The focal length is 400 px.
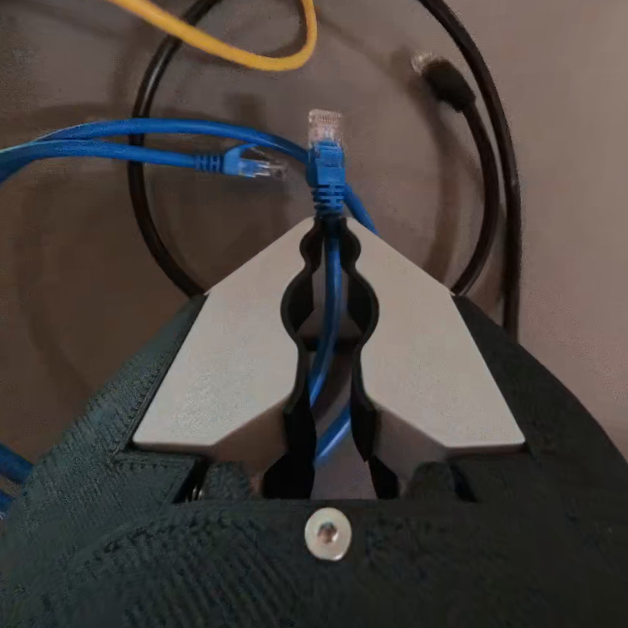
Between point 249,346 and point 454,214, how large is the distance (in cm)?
13.0

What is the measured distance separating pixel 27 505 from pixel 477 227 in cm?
17.2

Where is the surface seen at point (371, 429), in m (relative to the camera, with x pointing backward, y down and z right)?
(-0.076, 0.020, 0.011)

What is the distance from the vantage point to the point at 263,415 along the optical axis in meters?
0.072

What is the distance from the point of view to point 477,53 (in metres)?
0.168

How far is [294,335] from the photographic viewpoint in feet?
0.341

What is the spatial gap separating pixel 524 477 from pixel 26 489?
0.073m

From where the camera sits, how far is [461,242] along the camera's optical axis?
6.80 inches

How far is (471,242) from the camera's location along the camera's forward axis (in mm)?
172

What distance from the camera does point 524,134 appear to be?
17.7 cm

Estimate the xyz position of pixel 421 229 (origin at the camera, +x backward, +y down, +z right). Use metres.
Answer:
(-0.174, -0.040, 0.050)

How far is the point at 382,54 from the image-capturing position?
0.616 ft

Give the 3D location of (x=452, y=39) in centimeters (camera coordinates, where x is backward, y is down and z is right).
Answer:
(-17.2, -13.4, 6.8)

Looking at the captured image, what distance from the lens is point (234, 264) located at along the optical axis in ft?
0.584

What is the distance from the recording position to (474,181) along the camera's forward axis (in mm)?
176
